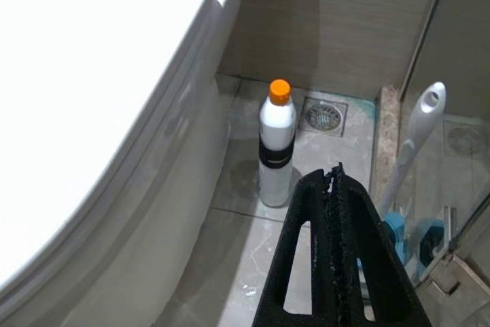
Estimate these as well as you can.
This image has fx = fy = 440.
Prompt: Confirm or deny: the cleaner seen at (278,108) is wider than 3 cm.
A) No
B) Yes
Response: B

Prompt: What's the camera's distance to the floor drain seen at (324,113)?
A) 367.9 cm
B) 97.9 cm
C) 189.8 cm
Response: B

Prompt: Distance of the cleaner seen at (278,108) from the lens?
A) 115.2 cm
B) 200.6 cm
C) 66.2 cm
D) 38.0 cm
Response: C

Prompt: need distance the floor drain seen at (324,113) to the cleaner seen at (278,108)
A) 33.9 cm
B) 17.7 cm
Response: A

